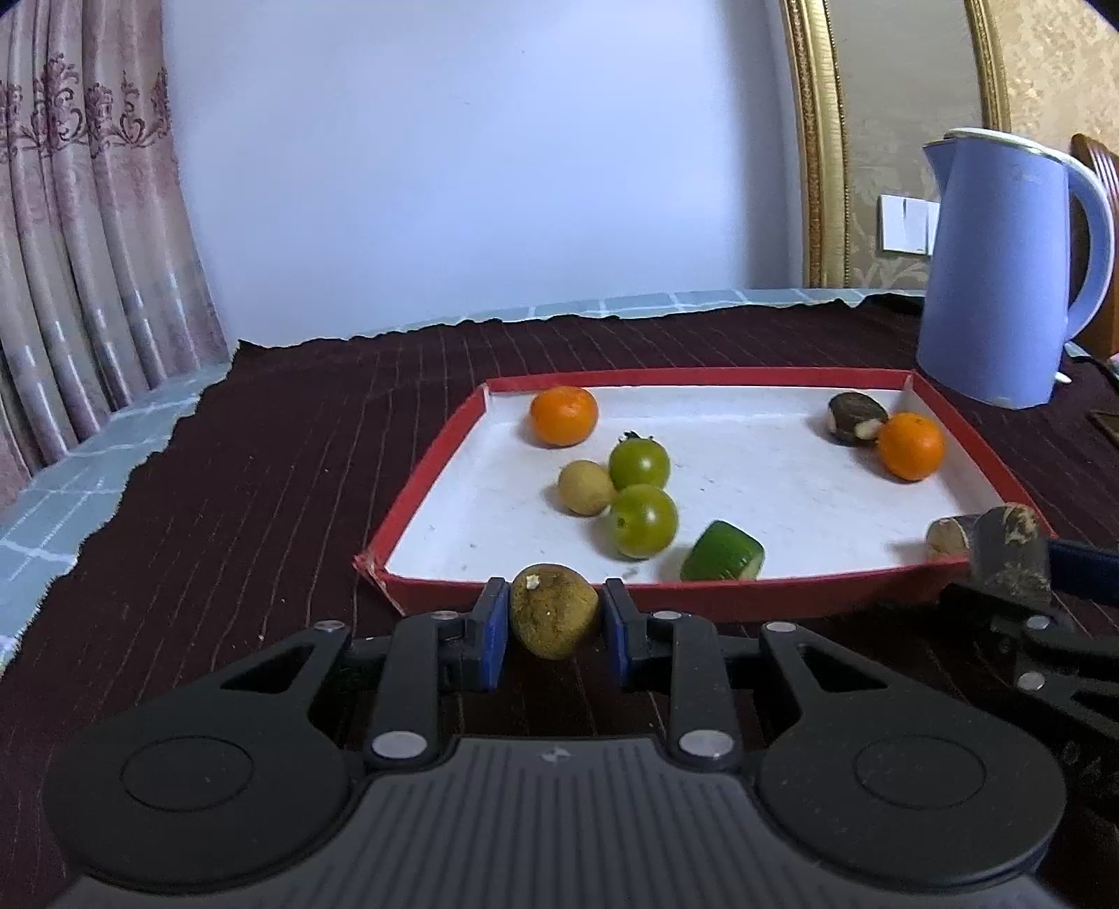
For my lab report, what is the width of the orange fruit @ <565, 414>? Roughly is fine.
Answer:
4 cm
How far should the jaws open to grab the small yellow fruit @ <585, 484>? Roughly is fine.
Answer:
3 cm
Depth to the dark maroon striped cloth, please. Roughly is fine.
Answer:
29 cm
